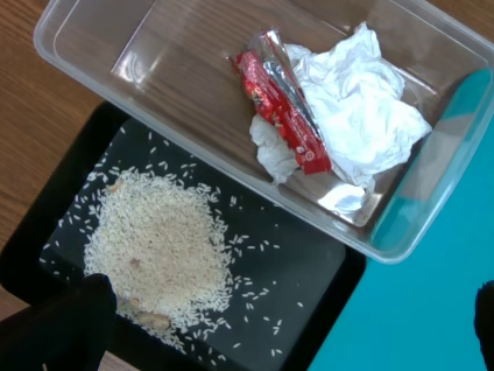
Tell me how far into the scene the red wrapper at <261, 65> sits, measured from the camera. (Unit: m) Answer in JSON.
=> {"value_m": 0.322}
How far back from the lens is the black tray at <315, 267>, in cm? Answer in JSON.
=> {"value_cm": 36.2}
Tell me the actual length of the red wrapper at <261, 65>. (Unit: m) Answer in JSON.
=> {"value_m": 0.123}
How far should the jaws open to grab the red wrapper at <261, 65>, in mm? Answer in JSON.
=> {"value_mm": 40}
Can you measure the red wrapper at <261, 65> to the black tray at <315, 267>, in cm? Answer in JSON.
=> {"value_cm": 19.3}
